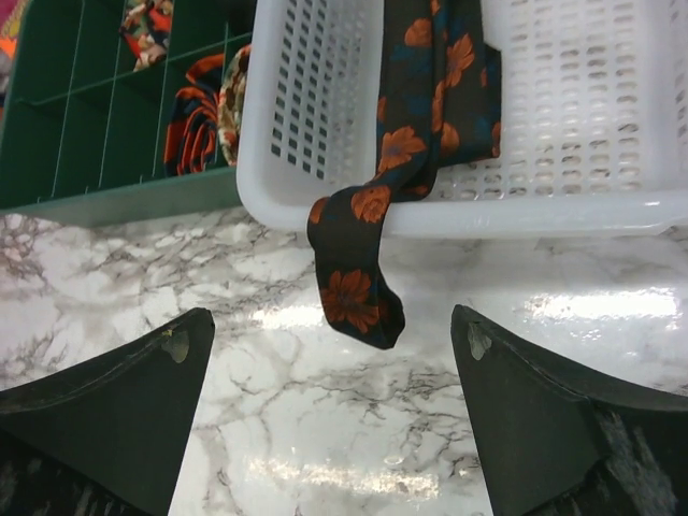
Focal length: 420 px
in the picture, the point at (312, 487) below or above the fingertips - Below
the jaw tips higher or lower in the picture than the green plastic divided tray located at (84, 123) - Lower
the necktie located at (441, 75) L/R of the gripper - Right
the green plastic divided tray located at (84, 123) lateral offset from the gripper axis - 23.6 centimeters left
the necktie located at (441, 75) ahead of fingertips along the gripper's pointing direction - 19.1 centimeters
